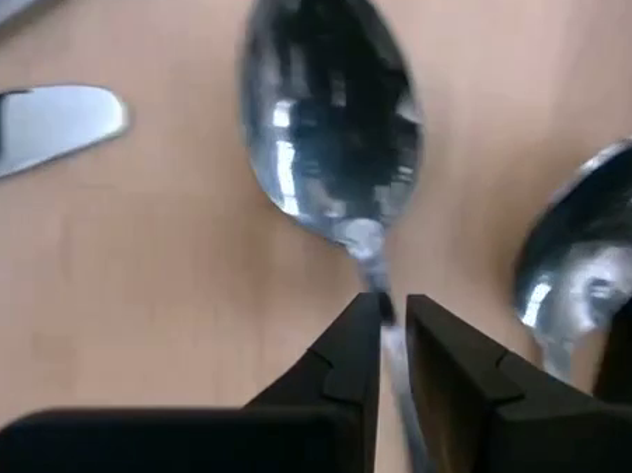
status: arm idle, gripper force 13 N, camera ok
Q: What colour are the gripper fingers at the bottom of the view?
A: Black
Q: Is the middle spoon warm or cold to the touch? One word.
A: Unknown
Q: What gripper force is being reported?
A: 13 N
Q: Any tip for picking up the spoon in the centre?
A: Grip it firmly across its narrow handle, since the smooth bowl could slip.
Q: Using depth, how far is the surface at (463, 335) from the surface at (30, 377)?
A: Roughly 4.3 inches.
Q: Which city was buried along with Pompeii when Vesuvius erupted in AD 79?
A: Herculaneum was also buried in that eruption.
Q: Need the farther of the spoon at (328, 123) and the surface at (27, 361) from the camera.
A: The surface at (27, 361).
